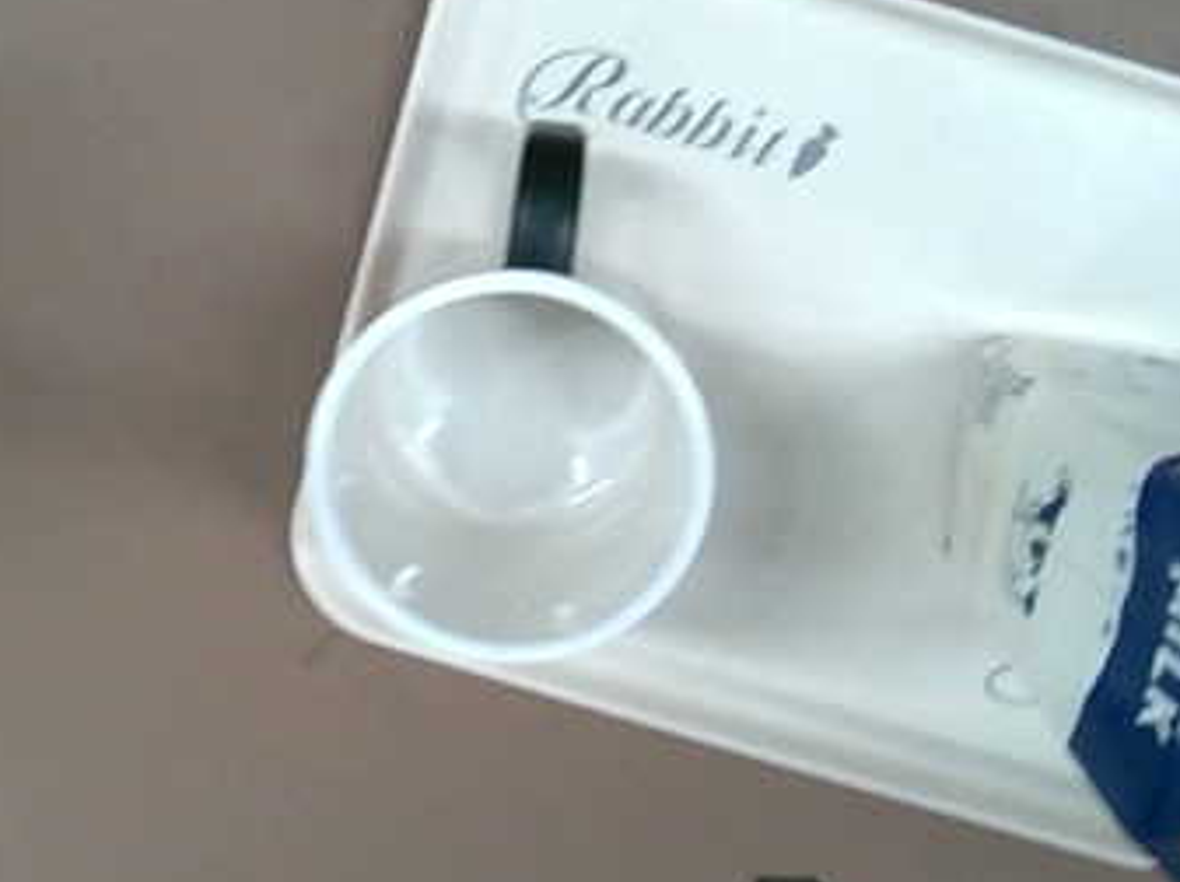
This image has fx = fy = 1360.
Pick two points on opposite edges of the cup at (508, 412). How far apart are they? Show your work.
True size ≈ 9.2 cm
Endpoints: (307, 504), (667, 340)
Size in pixels = √((667 − 307)² + (504 − 340)²) = 396 px
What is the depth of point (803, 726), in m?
0.422
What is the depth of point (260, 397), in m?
0.413
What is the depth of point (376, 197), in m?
0.393
